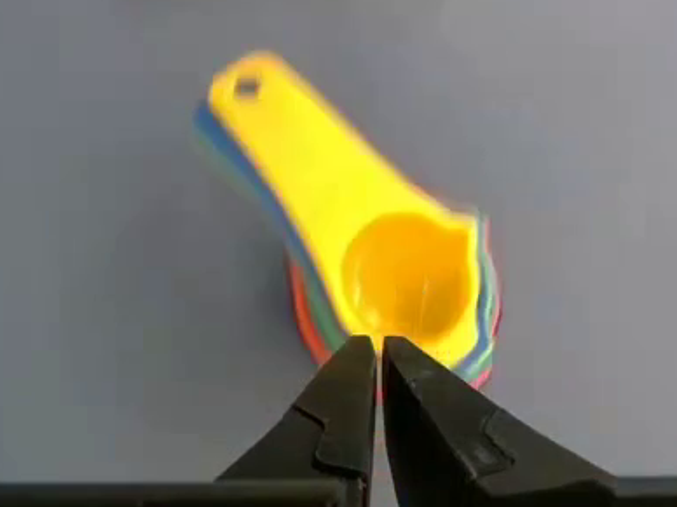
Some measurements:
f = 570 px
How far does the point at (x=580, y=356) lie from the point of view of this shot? Relative to the camera, the point at (x=580, y=356) sits at a depth of 0.292 m.
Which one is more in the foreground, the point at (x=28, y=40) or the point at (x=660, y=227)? The point at (x=28, y=40) and the point at (x=660, y=227) differ in depth, and the closer of them is the point at (x=28, y=40).
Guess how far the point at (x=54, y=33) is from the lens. The point at (x=54, y=33) sits 0.268 m from the camera.
